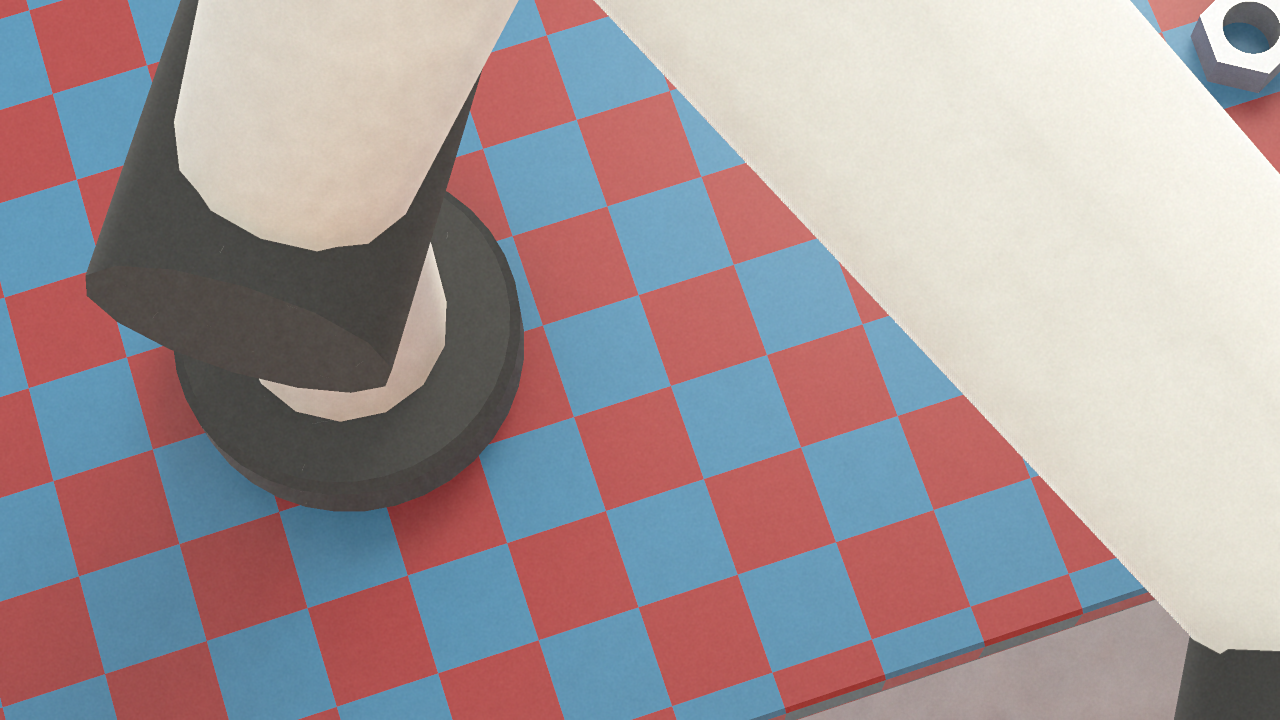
Along the camera's viewing axis, the nut seen at (x=1227, y=57) is 1.036 m out.
From the viewpoint of this photo, the point at (x=953, y=476) is 1.002 m away.
For the point at (x=1000, y=449) versus the point at (x=334, y=83), the deeper object is the point at (x=1000, y=449).
The nut seen at (x=1227, y=57) lies at a distance from the point at (x=1266, y=149) of about 0.043 m.
Between the point at (x=953, y=476) and the point at (x=1238, y=8), the distance is 0.241 m.
The depth at the point at (x=1238, y=8) is 1.050 m.
